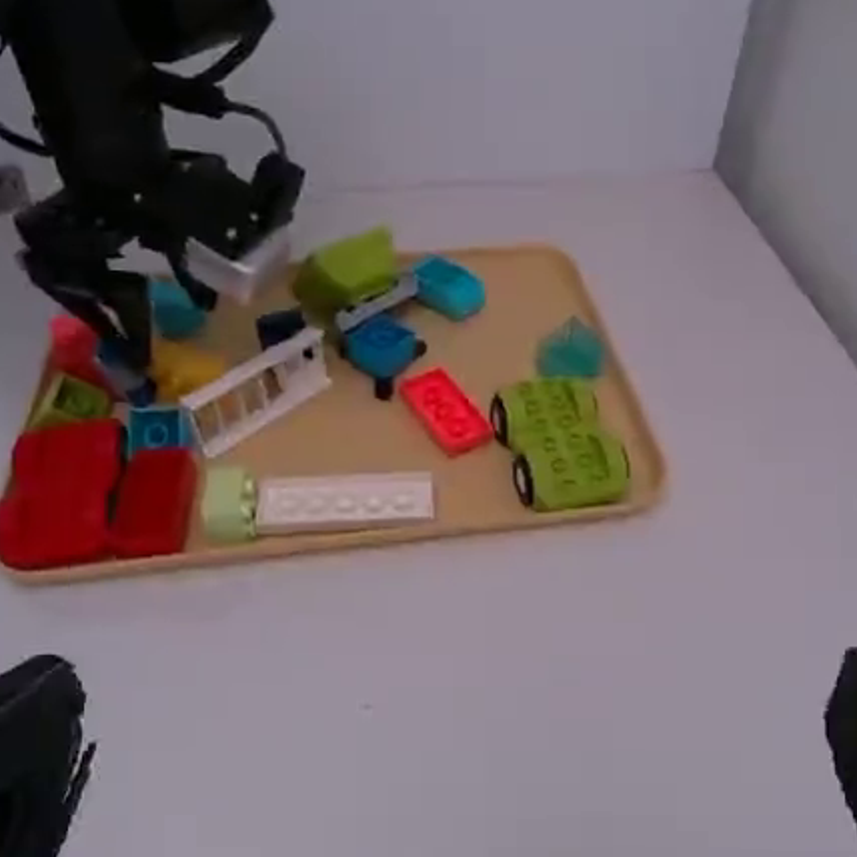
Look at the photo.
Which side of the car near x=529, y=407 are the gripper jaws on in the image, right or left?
Left
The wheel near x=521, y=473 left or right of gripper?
Right
